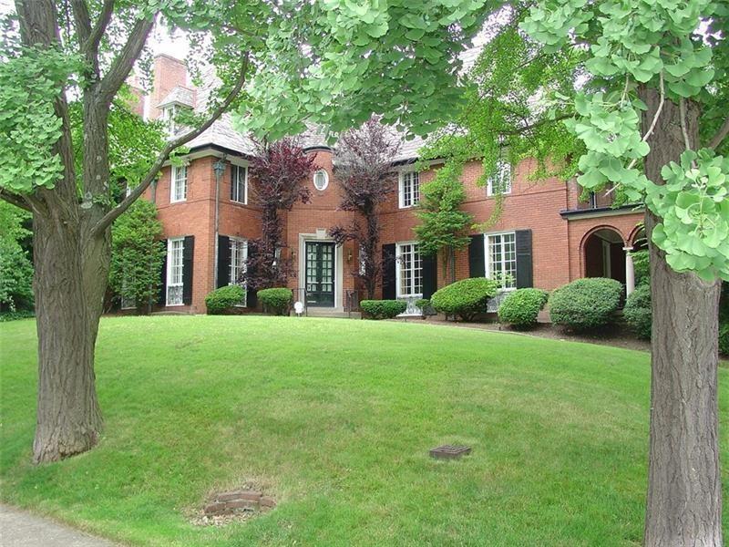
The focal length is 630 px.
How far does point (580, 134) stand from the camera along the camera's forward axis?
2695 mm

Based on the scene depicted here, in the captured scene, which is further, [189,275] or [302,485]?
[189,275]

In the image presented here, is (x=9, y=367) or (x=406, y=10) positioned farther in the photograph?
(x=9, y=367)

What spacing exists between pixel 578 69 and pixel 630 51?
6.15 metres

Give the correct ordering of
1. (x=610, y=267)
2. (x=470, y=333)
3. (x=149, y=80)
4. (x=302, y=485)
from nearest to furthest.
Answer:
(x=302, y=485), (x=149, y=80), (x=470, y=333), (x=610, y=267)

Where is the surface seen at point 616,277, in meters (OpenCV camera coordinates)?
(8.01, 0.13, 20.14)

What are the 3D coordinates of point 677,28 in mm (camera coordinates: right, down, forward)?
(1376, -1075, 2785)

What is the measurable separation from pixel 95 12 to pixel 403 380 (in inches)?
271

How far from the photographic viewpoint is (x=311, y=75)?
13.3 feet

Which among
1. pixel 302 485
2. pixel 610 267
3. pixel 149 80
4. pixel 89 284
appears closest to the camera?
pixel 302 485

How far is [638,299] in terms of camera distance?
46.5 ft

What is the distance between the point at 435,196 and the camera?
19.4 meters

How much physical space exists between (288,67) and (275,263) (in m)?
16.0

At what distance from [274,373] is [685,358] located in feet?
19.9

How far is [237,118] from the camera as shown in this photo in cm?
406

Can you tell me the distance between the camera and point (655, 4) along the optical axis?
8.79 ft

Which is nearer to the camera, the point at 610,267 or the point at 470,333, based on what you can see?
the point at 470,333

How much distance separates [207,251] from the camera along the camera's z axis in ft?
64.8

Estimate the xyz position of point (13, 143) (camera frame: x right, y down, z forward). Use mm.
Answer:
(-2986, -1104, 5387)

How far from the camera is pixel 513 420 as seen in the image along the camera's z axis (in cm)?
695

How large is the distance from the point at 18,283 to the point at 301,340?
14324 mm

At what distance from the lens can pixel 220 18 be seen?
5.47m

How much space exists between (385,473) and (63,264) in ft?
13.8
